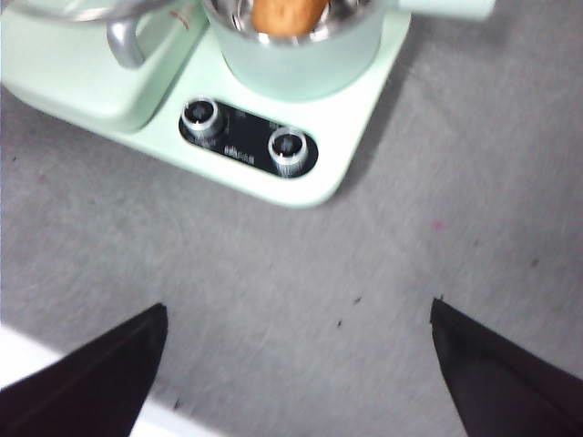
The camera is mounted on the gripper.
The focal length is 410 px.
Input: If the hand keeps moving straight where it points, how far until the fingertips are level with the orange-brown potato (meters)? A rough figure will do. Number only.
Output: 0.25
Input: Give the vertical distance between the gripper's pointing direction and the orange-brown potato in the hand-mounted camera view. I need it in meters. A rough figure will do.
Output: up: 0.10
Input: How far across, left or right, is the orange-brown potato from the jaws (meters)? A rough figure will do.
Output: left: 0.02
